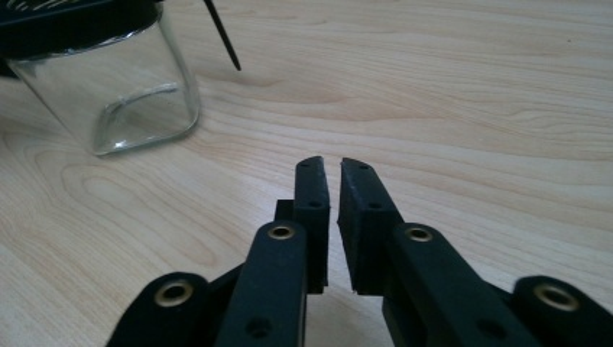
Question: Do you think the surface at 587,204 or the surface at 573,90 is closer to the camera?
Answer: surface at 587,204

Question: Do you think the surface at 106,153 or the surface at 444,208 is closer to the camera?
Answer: surface at 444,208

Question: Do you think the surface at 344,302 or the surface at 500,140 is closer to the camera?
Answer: surface at 344,302

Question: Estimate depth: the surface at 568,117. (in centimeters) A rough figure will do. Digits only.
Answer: 17

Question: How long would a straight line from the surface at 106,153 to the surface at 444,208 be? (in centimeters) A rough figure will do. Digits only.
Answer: 20

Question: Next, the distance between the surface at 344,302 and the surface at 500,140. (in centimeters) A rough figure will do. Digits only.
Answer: 12

